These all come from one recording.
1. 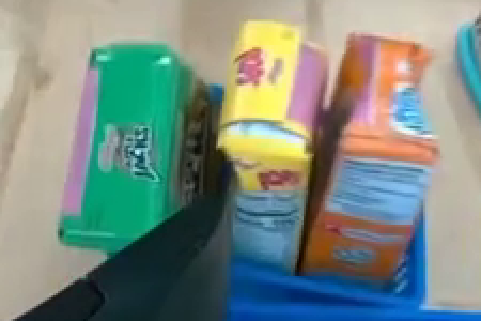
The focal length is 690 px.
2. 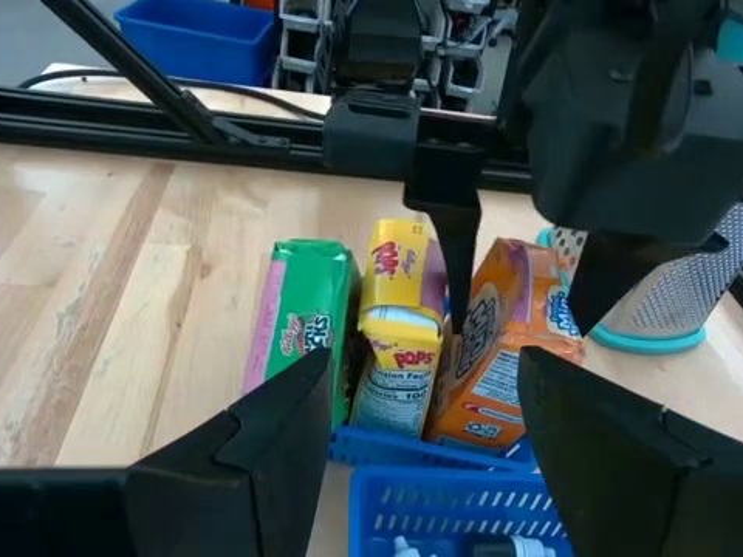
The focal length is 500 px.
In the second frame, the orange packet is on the right.
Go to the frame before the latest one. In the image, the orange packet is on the right.
